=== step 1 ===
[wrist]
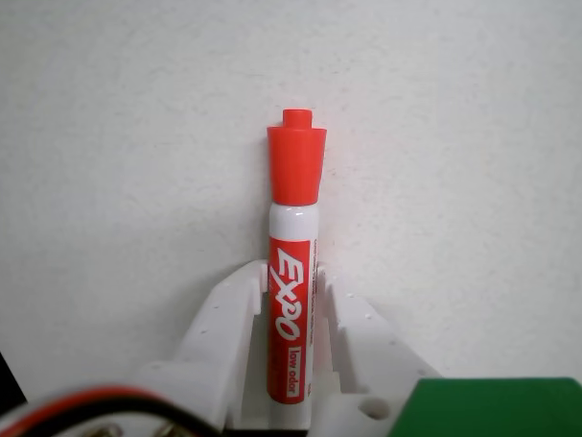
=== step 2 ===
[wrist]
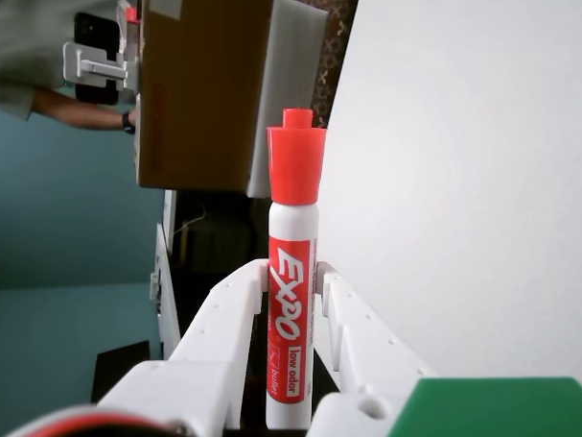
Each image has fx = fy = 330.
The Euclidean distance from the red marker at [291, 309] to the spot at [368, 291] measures 22.3cm.
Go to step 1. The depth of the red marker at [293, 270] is 13.3cm.
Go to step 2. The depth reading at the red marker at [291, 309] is 14.7cm.
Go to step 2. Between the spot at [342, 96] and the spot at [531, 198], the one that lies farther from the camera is the spot at [342, 96].
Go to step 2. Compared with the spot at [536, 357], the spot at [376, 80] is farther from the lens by 13.2cm.
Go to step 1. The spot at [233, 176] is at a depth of 14.3cm.
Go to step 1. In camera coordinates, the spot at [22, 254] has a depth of 15.4cm.
